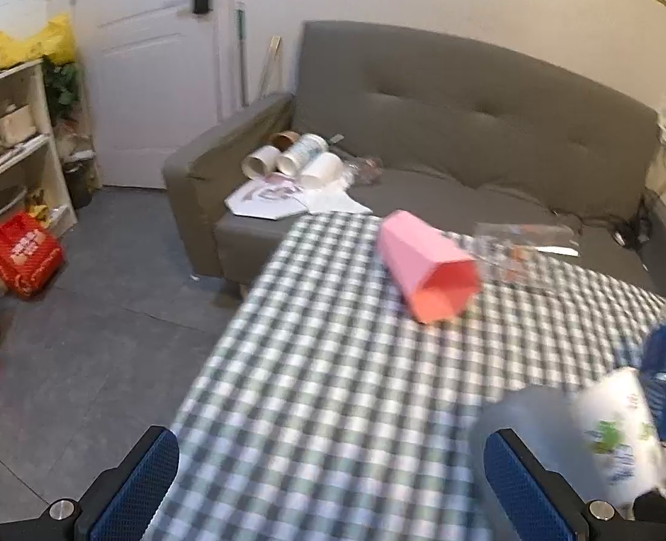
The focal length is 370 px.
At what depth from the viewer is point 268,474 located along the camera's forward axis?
0.193m

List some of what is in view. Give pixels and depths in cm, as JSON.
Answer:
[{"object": "grey cup", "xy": [548, 421], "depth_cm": 16.6}, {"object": "checked tablecloth", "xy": [345, 395], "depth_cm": 24.3}]

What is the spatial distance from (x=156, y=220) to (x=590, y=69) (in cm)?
168.2

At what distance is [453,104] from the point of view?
978 mm

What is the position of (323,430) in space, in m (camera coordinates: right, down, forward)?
(-0.006, 0.101, 0.220)

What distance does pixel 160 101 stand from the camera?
134.5 centimetres

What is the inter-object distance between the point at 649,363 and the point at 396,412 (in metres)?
0.222

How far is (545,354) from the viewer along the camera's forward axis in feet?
0.921

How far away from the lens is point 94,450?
2.139 feet

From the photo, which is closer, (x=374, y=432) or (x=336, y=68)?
(x=374, y=432)

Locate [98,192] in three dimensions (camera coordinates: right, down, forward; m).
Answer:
(-1.227, -0.455, 1.670)

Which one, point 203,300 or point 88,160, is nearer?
point 203,300

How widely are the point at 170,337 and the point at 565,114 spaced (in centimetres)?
129.6

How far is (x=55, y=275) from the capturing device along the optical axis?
1.140 meters

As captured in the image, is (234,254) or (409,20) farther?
(409,20)

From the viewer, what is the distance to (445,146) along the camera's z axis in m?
1.033

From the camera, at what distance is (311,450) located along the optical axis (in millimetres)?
208

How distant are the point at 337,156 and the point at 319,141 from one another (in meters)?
0.083
